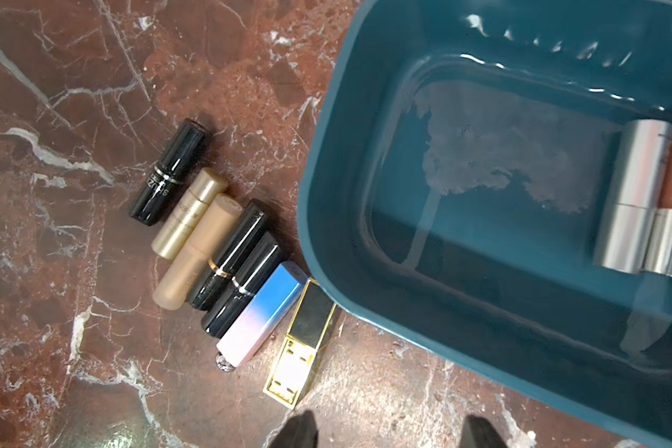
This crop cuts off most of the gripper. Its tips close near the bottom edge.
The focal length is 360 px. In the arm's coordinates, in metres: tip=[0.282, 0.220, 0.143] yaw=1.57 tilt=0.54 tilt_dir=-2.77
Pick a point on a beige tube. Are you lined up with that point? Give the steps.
Beige tube: at (217, 222)
Where the gripper would land: (419, 350)
Offset right in the image ≈ -0.141 m
Offset up in the image ≈ 0.056 m
Image right, in the arm's axes = (cos(yaw), sin(yaw)) = (cos(1.57), sin(1.57)) = (0.001, 1.000)
Image up, in the arm's axes = (-sin(yaw), cos(yaw)) = (-1.000, 0.001)
Move = offset right × image right + offset up × image up = -0.141 × (0.001, 1.000) + 0.056 × (-1.000, 0.001) = (-0.056, -0.141) m
New position = tip + move = (0.282, 0.220) + (-0.056, -0.141) = (0.226, 0.079) m
Length of the move = √((-0.056)² + (-0.141)²) = 0.152 m
Lined up (within 0.02 m)? 0.152 ≥ 0.02, so no
